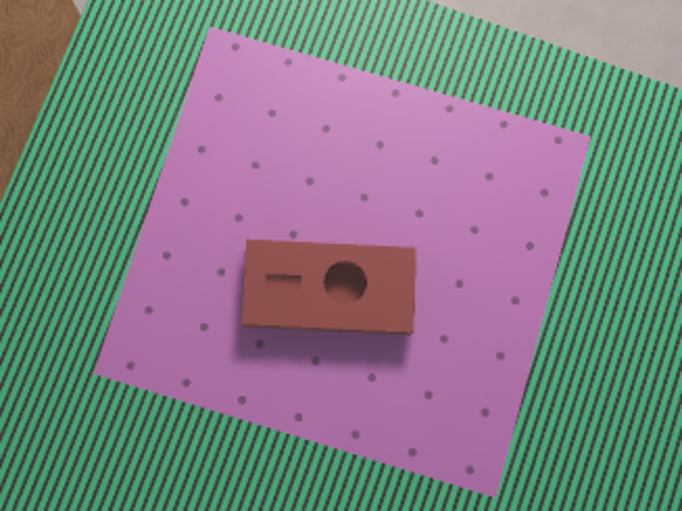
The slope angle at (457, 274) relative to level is 0 degrees.
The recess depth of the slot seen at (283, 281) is 0.5 centimeters.
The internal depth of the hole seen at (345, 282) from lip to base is 1.9 centimeters.
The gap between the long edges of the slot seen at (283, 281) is 1.4 centimeters.
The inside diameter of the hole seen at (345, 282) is 4.2 centimeters.
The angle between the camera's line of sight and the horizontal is 78 degrees.
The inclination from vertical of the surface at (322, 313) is 90 degrees.
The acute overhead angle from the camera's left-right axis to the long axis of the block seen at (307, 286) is 2 degrees.
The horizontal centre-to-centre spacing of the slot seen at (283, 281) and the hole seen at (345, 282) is 6.0 centimeters.
